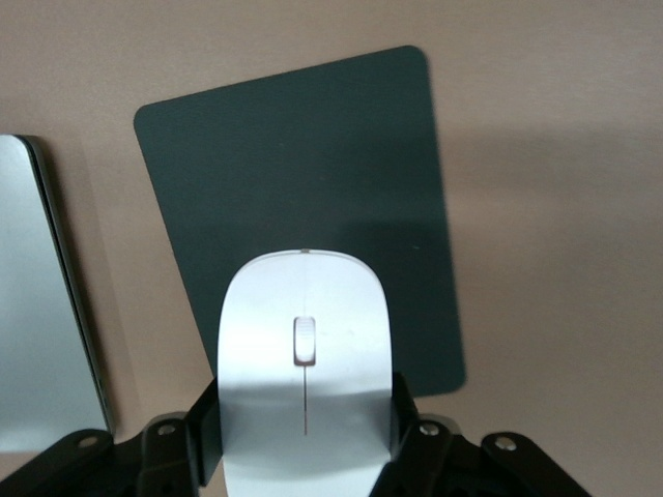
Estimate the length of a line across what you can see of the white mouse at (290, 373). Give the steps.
Physical size ≈ 5.5 cm
Opposite edges: (218, 373), (391, 373)
Size in pixels = 391 − 218 = 173 px
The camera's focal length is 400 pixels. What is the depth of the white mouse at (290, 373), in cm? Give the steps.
Depth = focal length × physical size ÷ size in pixels = 400 × 5.5 ÷ 173 = 12.7 cm
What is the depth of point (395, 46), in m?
0.206
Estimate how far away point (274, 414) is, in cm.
12.9
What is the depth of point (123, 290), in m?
0.253
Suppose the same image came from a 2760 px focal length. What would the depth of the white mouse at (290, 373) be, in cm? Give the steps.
Depth = focal length × physical size ÷ size in pixels = 2760 × 5.5 ÷ 173 = 87.7 cm
